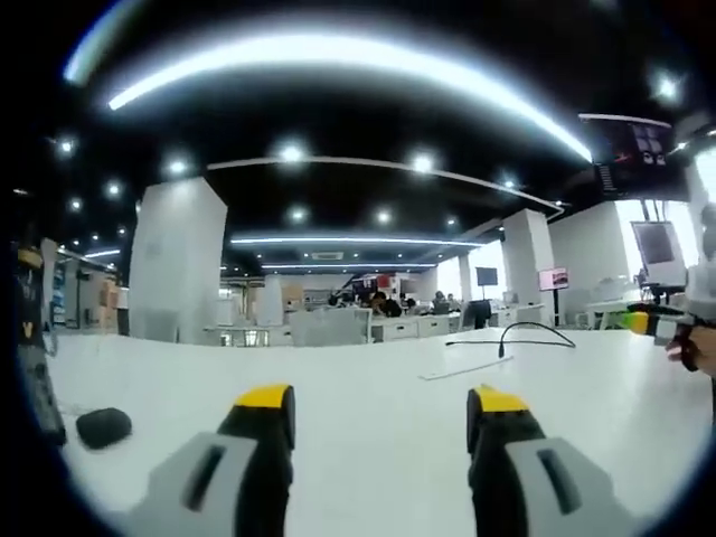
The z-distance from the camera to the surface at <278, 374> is 0.55m.
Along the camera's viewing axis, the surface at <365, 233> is 5.41m out.
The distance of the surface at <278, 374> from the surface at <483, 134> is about 3.10m.
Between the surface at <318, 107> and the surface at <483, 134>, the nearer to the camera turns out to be the surface at <318, 107>.
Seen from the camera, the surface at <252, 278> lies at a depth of 5.41m.
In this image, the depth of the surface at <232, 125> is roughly 1.89m.
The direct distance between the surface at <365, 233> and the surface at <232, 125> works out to 3.85m.
